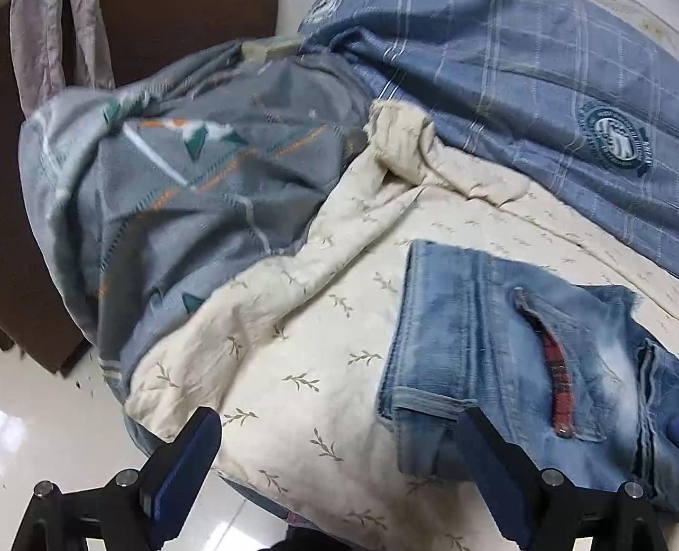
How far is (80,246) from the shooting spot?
8.61 inches

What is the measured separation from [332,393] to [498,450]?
0.15 m

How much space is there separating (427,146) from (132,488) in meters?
0.44

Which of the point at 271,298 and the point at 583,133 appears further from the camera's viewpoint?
the point at 583,133

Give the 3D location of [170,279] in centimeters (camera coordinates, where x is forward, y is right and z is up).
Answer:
(22.0, -12.6, 0.1)

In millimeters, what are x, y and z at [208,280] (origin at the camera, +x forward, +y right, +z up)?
(226, -96, -2)

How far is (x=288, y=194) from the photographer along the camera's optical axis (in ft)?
1.00

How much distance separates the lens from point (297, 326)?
0.25m

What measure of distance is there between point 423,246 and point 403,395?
0.389 ft

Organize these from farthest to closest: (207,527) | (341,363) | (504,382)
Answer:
(207,527) → (341,363) → (504,382)

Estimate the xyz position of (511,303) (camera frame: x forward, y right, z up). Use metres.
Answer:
(0.215, 0.126, -0.017)

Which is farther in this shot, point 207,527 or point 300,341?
point 207,527

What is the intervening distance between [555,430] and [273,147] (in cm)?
33.9

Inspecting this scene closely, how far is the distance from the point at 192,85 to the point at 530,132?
477 mm

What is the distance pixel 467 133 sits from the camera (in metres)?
0.46

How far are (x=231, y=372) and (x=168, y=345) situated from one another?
0.160ft

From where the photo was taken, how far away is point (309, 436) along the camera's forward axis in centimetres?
19.0

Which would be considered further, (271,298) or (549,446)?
(271,298)

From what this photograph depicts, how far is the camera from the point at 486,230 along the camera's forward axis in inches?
14.47

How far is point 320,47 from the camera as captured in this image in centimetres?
47.8

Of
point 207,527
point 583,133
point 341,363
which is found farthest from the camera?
point 207,527

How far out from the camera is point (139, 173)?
0.21 m

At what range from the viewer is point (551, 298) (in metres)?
0.23
